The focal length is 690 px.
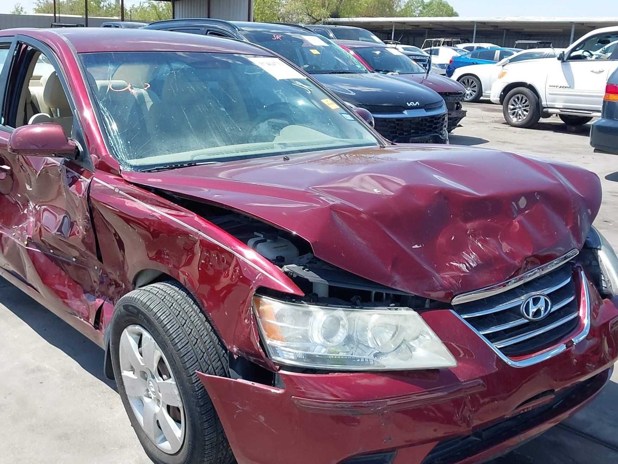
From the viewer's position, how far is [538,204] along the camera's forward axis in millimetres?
2583

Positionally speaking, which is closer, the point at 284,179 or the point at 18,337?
the point at 284,179

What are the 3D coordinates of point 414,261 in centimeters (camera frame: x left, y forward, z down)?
(-33, 219, 9)

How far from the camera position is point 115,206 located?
2737 millimetres

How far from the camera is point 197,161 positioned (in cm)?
296

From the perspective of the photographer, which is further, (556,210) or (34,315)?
(34,315)

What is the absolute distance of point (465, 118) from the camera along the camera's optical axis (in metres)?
15.3

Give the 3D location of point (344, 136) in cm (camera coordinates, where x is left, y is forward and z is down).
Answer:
(-18, 361, -49)

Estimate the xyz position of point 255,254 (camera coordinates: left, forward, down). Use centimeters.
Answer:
(17, 224, 7)

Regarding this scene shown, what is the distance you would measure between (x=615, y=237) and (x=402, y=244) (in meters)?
4.84

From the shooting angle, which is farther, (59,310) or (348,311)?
(59,310)

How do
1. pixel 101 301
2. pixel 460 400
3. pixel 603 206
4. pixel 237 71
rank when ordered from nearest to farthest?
1. pixel 460 400
2. pixel 101 301
3. pixel 237 71
4. pixel 603 206

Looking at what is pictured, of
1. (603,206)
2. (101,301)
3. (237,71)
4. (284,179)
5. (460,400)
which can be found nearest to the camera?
(460,400)

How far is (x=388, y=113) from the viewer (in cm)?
834

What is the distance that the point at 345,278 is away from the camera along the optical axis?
7.36ft

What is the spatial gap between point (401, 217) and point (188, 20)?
804 centimetres

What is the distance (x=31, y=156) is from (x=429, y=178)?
5.92ft

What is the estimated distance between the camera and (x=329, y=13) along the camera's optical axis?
52.8 meters

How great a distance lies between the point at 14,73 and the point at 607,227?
5423 millimetres

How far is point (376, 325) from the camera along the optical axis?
2.15 meters

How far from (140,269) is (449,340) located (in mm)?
1214

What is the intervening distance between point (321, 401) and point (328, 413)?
4cm

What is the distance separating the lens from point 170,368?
2420mm
